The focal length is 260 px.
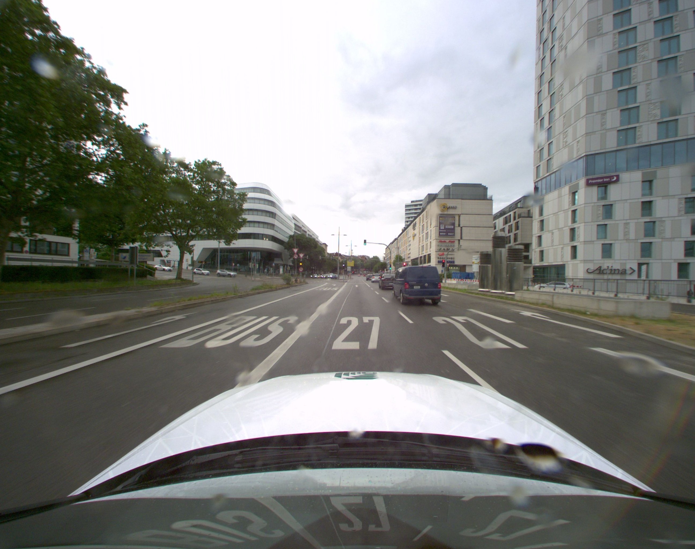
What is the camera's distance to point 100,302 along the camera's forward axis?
15483mm

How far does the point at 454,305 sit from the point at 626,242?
141 ft

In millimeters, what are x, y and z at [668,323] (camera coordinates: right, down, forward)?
(8941, 1421, 7360)

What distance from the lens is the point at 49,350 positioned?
5.29 metres

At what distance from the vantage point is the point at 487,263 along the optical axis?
62.7 ft

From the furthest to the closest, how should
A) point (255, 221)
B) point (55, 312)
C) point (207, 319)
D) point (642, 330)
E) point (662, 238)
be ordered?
point (255, 221)
point (662, 238)
point (55, 312)
point (207, 319)
point (642, 330)

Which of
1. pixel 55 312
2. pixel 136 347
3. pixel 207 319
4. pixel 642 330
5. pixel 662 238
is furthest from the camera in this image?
pixel 662 238

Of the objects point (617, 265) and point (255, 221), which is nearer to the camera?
point (617, 265)

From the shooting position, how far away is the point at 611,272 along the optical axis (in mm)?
38180

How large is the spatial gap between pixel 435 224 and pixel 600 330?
63753 mm

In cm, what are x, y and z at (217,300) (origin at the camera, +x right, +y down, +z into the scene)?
(-743, 151, 1430)

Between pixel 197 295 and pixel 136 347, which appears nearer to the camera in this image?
pixel 136 347

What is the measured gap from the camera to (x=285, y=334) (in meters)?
6.61

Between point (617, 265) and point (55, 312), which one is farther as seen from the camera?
point (617, 265)

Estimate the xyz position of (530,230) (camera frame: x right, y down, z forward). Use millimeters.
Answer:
(45608, -10649, 66724)

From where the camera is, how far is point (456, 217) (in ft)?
220

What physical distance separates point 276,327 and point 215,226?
30127 millimetres

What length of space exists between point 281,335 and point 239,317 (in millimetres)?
3594

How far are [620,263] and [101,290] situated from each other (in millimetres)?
61034

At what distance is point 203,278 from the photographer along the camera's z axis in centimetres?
5683

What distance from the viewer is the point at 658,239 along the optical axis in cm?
3600

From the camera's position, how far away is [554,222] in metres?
46.4

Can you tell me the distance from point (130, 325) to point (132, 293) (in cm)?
1842
